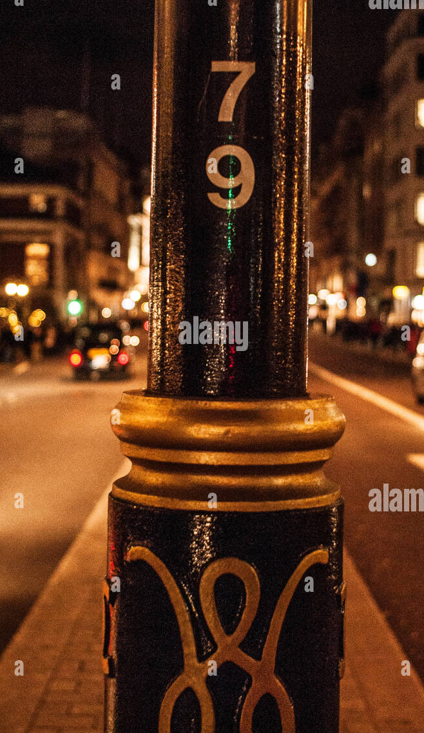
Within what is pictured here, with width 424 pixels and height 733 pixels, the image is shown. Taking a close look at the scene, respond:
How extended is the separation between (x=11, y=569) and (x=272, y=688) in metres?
5.88

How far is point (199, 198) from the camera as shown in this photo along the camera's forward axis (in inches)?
96.9

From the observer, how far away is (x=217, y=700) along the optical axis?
233cm

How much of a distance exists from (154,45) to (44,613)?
454cm

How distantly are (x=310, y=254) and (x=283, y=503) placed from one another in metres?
0.74

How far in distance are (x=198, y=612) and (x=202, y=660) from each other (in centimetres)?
11

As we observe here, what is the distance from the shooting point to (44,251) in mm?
76619

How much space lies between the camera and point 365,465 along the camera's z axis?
1364 centimetres

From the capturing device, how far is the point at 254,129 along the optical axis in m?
2.46

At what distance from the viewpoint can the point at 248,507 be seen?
2.34 metres

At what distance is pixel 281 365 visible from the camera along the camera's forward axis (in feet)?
8.20

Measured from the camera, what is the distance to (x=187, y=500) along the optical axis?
236 cm

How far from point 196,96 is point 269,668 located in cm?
140

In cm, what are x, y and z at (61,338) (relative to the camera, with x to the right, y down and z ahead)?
(-845, -158, 5566)

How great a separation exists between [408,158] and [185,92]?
65.0 metres

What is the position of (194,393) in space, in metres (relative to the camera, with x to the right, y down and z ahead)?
(-0.04, 0.07, 2.48)

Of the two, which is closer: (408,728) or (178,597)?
(178,597)

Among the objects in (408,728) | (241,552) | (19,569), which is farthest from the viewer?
(19,569)

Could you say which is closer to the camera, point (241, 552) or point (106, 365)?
point (241, 552)

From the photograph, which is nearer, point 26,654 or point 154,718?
point 154,718

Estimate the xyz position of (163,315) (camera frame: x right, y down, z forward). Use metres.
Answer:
(-0.12, -0.13, 2.54)

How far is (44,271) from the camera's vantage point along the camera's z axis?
251 feet

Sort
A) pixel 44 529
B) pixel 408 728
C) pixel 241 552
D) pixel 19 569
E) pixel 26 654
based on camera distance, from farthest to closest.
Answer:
pixel 44 529
pixel 19 569
pixel 26 654
pixel 408 728
pixel 241 552
